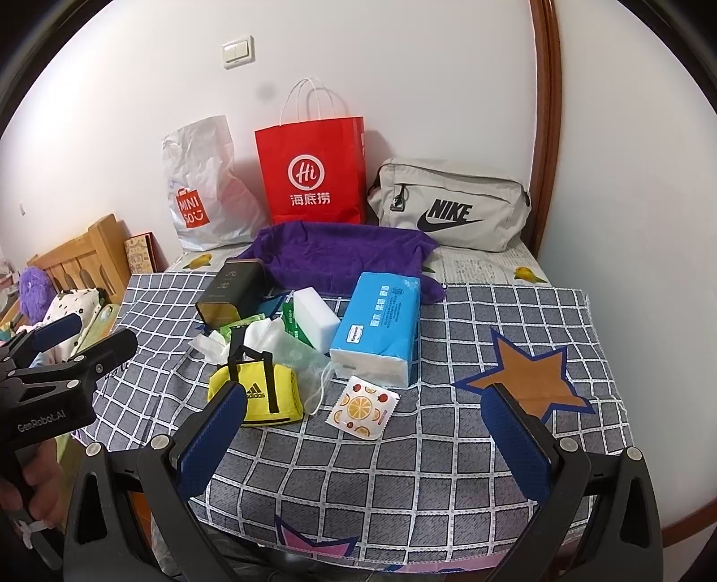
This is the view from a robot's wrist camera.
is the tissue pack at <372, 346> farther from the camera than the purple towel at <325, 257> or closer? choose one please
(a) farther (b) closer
(b)
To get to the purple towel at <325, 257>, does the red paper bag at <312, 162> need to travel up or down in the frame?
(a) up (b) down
(b)
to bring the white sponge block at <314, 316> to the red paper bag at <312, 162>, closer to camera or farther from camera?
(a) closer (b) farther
(b)
